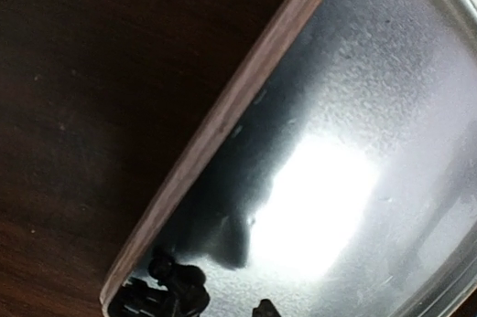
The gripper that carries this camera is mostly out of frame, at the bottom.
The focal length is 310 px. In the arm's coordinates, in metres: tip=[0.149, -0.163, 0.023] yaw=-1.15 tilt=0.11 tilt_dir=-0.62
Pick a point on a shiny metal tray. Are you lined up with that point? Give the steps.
Shiny metal tray: at (344, 206)
Going straight down, the gripper lands at: (214, 277)
Error right in the picture ≈ 0.046 m
Error up in the picture ≈ 0.029 m
Picture right, in the arm's axes = (cos(yaw), sin(yaw)) = (cos(-1.15), sin(-1.15)) = (0.408, -0.913)
Picture up, in the arm's axes = (-sin(yaw), cos(yaw)) = (0.913, 0.408)
Move = error right × picture right + error up × picture up = 0.046 × (0.408, -0.913) + 0.029 × (0.913, 0.408) = (0.045, -0.030) m
New position = tip + move = (0.149, -0.163) + (0.045, -0.030) = (0.194, -0.193) m
Length of the move = √(0.045² + (-0.030)²) = 0.054 m
Lined up (within 0.02 m)? 0.054 ≥ 0.02, so no
